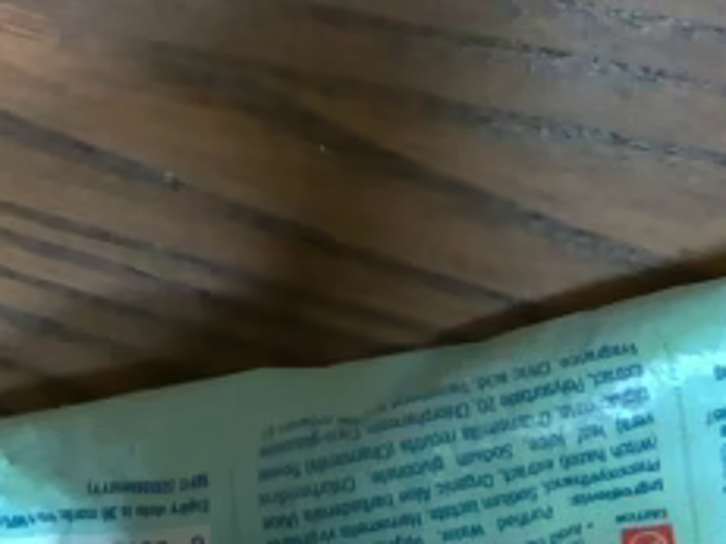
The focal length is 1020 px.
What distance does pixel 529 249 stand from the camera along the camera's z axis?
4.88 inches

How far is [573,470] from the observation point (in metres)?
0.11

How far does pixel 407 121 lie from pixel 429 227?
0.01 metres

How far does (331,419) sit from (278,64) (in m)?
0.04

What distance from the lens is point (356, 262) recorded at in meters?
0.12

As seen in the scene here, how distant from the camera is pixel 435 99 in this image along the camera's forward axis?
0.399ft

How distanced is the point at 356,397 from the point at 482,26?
4.5cm

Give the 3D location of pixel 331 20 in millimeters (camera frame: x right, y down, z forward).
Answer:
(-4, -29, 120)

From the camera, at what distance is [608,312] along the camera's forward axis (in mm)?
117

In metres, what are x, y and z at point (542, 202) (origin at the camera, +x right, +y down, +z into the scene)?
(0.021, -0.008, 0.123)

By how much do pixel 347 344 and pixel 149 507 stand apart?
0.101 feet

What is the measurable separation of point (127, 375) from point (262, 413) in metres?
0.02

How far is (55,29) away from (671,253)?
0.08 metres

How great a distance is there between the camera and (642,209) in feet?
0.40

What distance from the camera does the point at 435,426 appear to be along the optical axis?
11.5 centimetres

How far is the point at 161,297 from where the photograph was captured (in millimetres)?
126

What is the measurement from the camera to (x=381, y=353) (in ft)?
0.41

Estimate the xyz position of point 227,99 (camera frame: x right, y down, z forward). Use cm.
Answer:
(-1.6, -2.1, 12.2)
